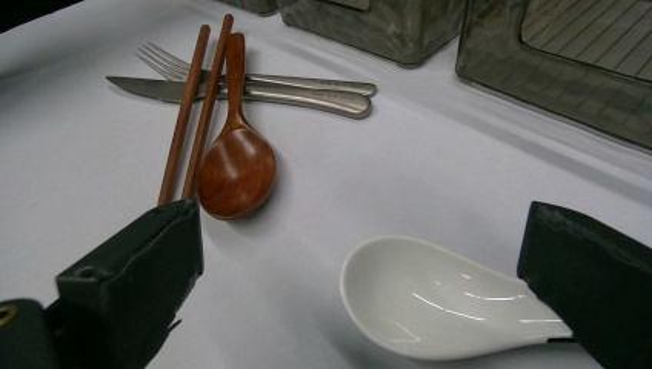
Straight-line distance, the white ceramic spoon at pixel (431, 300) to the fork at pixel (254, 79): 7.5in.
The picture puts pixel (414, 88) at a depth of 8.3in.
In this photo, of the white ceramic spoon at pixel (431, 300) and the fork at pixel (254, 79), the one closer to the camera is the white ceramic spoon.
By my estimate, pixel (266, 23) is 12.2in from the camera.
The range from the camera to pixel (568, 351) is 4.2in.
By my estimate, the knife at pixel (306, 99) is 8.4in from the camera.
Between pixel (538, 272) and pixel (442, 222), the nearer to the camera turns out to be pixel (538, 272).
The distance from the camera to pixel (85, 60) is 13.0in.
